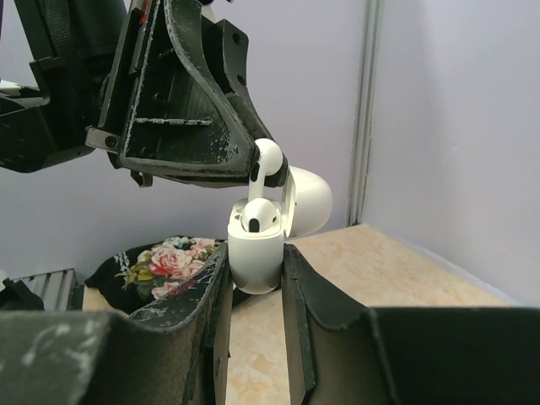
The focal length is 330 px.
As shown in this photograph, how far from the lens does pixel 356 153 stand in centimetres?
90.7

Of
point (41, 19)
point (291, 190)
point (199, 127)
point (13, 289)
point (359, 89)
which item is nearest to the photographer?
point (291, 190)

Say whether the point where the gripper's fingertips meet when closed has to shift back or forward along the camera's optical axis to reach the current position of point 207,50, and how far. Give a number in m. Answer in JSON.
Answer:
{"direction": "forward", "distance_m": 0.048}

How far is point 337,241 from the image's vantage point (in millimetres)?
827

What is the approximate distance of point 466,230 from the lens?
676mm

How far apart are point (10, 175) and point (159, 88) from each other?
23.70 inches

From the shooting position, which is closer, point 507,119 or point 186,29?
point 186,29

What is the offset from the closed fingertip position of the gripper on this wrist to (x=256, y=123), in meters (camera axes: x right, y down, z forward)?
(-0.003, -0.059, 0.009)

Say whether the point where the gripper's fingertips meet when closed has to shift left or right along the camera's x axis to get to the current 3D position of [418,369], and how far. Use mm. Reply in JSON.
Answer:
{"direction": "right", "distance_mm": 17}

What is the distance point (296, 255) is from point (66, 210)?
0.68 metres

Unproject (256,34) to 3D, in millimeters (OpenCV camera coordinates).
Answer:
(-30, -367, 704)

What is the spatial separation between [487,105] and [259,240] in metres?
0.66

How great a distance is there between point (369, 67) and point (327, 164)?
0.861 ft

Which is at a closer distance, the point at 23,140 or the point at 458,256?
the point at 23,140

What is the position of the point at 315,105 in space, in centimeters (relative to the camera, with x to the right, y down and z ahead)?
(11.2, -24.6, 81.9)

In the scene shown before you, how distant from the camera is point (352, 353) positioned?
4.2cm

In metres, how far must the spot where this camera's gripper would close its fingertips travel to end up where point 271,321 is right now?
0.44

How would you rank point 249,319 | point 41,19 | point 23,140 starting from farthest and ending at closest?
point 249,319
point 23,140
point 41,19

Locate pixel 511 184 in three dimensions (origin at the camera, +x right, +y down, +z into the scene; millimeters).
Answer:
(429, -37, 580)

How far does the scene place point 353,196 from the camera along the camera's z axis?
3.105ft

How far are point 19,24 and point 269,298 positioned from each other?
636 millimetres

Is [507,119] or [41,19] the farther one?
[507,119]

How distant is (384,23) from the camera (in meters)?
0.78

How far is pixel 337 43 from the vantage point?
0.79 m

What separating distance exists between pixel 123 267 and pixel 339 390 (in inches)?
25.75

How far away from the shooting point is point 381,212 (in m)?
0.90

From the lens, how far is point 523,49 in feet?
1.74
